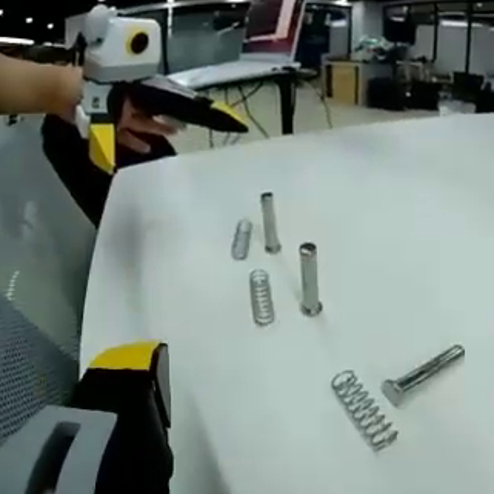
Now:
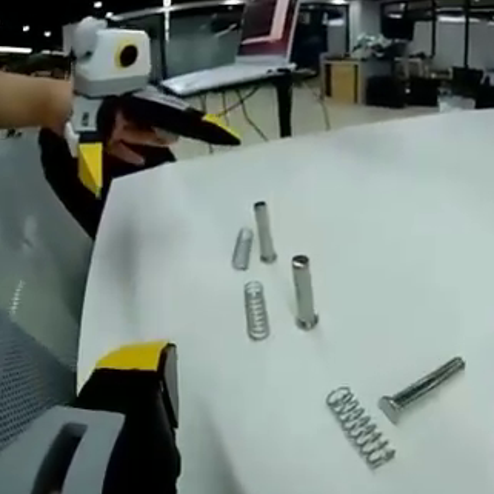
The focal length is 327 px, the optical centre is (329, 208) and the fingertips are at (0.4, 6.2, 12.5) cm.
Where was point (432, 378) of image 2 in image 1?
[434, 364]
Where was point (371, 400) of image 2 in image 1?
[375, 384]
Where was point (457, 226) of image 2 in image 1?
[457, 224]
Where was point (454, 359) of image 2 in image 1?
[454, 346]
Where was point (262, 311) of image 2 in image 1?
[267, 298]
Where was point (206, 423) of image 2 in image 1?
[196, 421]
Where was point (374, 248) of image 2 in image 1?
[376, 241]
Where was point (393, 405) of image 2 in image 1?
[396, 388]
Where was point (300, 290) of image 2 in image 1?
[306, 277]
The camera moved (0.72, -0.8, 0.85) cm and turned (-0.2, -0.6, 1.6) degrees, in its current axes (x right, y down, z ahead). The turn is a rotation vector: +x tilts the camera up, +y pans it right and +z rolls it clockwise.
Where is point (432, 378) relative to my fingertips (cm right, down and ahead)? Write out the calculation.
Match in image 1: (434, 364)
Lens distortion: too large to triangulate
Depth ~ 17.3 cm
Right of the camera ~ 6.3 cm
Down from the camera ~ 10.4 cm
Offset = (right, down, depth) - fingertips = (6.3, 10.4, 17.3) - (0.4, 6.2, 12.5) = (5.9, 4.2, 4.8) cm
If I closed now, would that point be between the fingertips? no
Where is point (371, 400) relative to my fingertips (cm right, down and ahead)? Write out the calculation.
Match in image 1: (375, 384)
Lens distortion: too large to triangulate
Depth ~ 16.9 cm
Right of the camera ~ 2.5 cm
Down from the camera ~ 11.4 cm
Offset = (right, down, depth) - fingertips = (2.5, 11.4, 16.9) - (0.4, 6.2, 12.5) = (2.1, 5.2, 4.4) cm
If I closed now, would that point be between the fingertips? no
